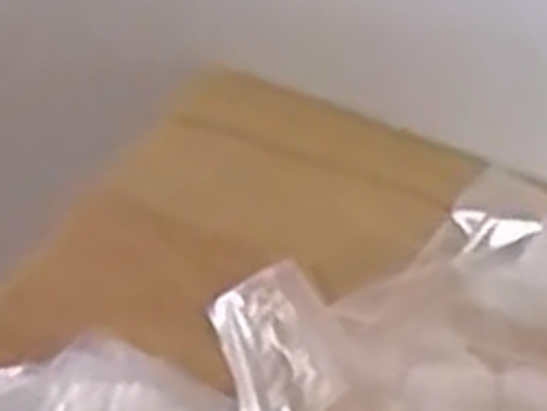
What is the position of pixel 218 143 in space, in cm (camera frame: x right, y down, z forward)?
(-3.0, -3.4, 90.9)

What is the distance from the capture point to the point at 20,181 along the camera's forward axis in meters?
1.33

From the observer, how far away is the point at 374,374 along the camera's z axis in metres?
0.72

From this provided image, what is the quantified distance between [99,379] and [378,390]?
126 millimetres

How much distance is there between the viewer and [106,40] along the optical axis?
1244mm

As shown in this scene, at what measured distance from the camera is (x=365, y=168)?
0.91m

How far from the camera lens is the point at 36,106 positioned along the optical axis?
1285mm

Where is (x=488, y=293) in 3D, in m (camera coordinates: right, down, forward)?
(0.104, 0.043, 0.801)

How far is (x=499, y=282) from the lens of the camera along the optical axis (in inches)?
31.48

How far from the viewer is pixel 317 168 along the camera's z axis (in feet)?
2.98

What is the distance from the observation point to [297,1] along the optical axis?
1.20m

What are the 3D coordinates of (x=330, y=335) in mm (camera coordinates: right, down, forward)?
(26, 58, 742)

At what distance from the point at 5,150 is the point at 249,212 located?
18.68 inches

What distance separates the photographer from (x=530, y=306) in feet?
2.58

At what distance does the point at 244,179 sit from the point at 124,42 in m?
0.37
